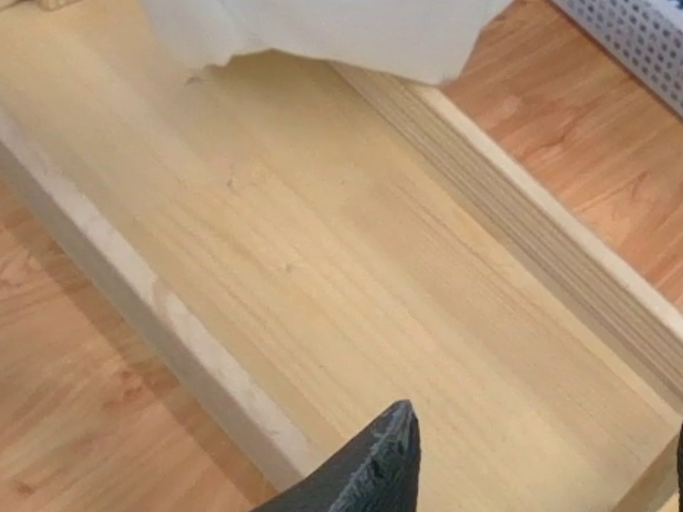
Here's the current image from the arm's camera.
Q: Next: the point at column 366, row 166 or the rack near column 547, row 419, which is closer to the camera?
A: the rack near column 547, row 419
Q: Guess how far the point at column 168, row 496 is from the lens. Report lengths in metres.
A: approx. 0.529 m
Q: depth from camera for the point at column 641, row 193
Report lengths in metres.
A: approx. 0.667 m
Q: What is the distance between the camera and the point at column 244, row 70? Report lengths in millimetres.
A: approx. 697 mm
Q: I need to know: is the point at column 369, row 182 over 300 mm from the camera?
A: yes
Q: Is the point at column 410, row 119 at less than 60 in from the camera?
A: yes
